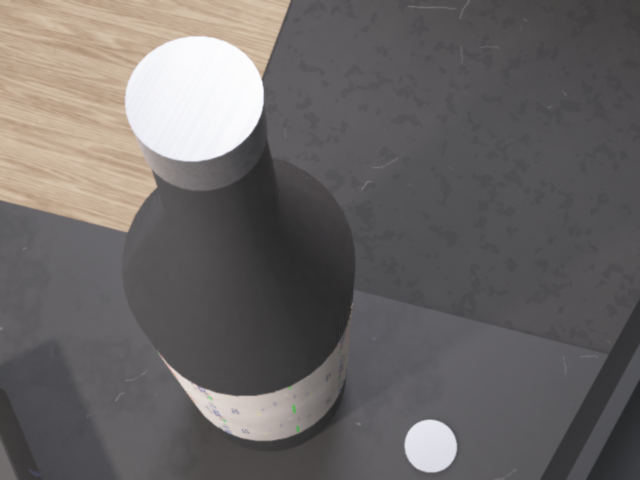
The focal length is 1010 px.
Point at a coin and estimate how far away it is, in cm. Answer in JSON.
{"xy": [430, 446], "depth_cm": 49.0}
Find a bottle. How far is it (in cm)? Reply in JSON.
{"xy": [235, 252], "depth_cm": 27.2}
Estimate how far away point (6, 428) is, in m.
0.465
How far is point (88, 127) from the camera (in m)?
1.427
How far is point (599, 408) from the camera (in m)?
0.436
